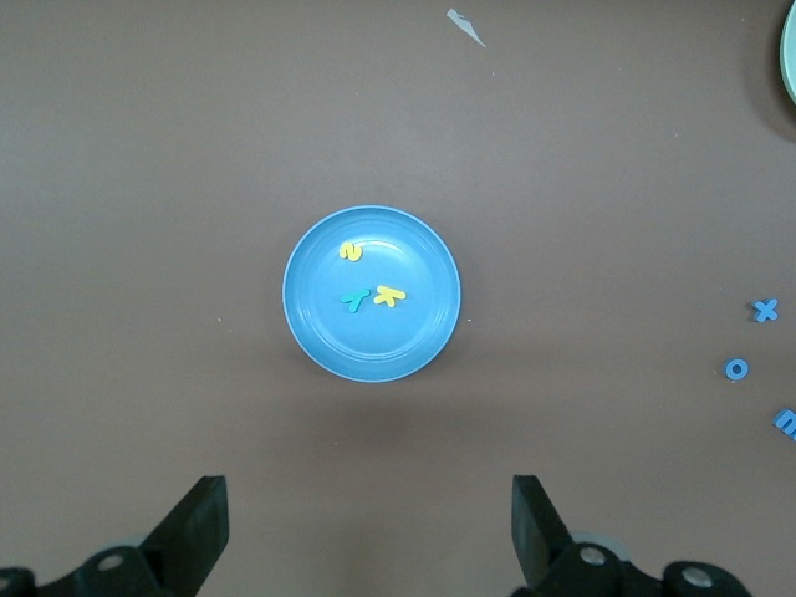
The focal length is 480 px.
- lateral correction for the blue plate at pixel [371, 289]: left
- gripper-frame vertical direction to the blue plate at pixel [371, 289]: up
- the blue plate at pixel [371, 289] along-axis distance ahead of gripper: 392 mm
